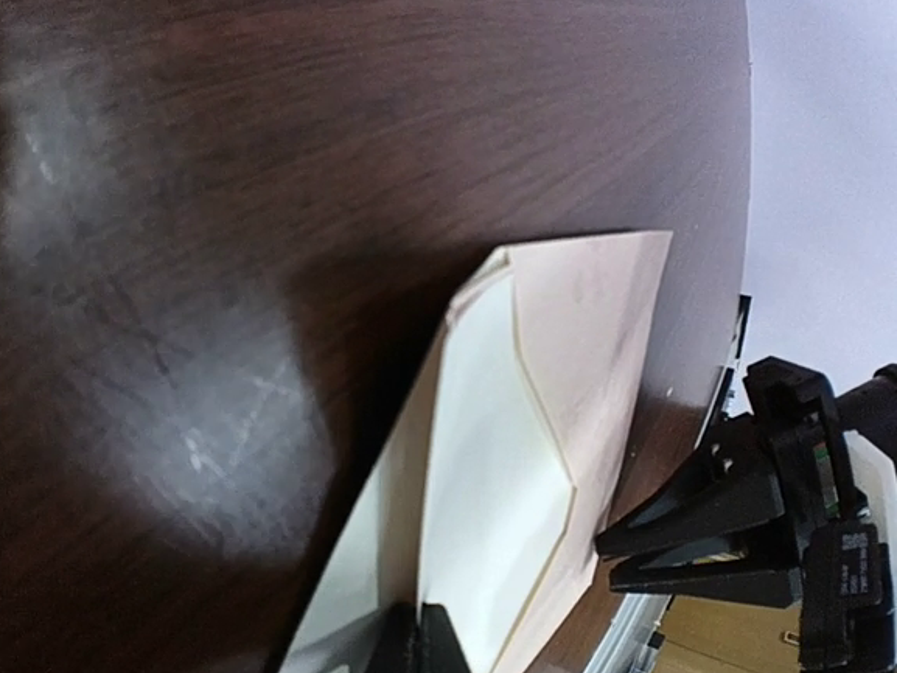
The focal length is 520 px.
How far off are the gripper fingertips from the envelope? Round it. roughly 3 centimetres
